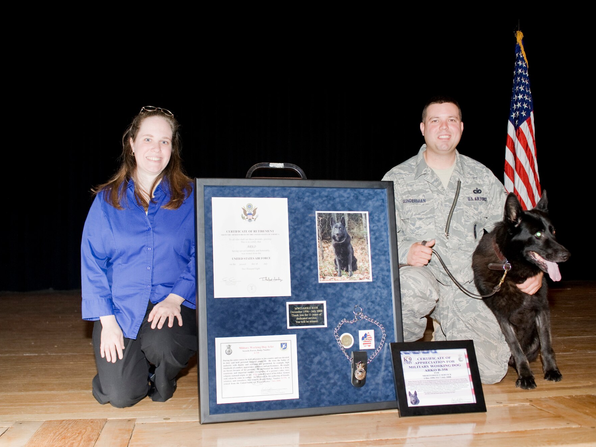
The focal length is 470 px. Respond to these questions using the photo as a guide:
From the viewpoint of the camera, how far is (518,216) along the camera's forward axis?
2.07m

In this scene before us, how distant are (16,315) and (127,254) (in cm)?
307

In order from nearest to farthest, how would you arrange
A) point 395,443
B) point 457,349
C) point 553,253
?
point 395,443 < point 457,349 < point 553,253

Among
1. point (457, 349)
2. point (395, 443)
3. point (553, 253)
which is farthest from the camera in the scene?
point (553, 253)

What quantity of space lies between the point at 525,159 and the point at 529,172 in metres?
0.17

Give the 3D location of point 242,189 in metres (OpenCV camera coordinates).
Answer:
(-0.19, -0.12, 1.60)

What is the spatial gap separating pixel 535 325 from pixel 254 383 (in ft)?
4.63

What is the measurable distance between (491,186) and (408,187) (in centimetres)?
43

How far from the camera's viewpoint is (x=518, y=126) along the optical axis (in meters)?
4.82

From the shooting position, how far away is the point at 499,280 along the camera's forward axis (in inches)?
84.2

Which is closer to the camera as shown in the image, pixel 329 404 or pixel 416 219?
pixel 329 404

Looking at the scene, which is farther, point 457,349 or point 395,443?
point 457,349

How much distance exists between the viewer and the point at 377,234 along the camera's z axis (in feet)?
5.51

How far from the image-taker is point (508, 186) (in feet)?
15.6

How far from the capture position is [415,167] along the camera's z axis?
2419 millimetres

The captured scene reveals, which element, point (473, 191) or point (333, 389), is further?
point (473, 191)

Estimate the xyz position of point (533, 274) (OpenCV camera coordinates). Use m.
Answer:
(1.05, 0.23, 2.10)

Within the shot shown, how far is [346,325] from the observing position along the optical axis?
5.25 ft

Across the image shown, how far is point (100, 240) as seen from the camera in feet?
6.05

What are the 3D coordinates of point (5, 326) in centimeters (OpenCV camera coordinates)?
(-231, 81, 373)

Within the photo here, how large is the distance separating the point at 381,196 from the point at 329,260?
31cm

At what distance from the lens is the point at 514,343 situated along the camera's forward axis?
2085mm

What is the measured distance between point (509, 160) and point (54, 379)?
444 cm
